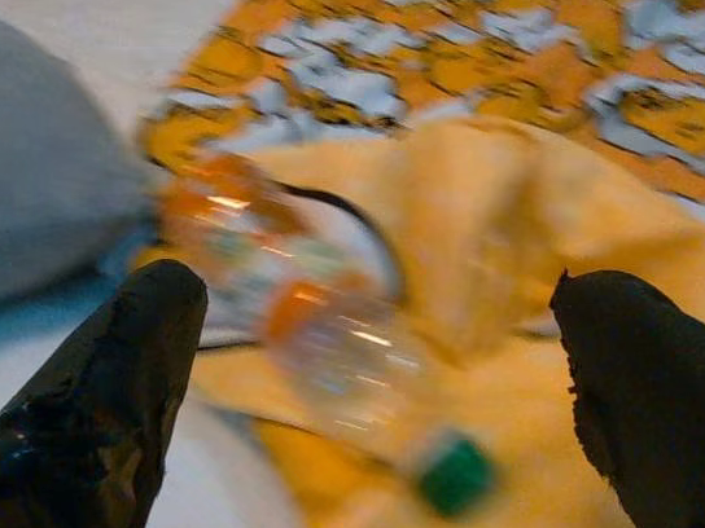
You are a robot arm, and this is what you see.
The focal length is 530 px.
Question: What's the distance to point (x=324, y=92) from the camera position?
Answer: Around 52.6 cm.

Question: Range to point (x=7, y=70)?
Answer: Around 29.0 cm.

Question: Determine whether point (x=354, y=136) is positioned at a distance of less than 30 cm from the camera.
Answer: No.

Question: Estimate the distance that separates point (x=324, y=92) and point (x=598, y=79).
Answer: Around 27.8 cm.

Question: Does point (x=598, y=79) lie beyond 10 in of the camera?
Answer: Yes.

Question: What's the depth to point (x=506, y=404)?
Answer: Around 21.3 cm.

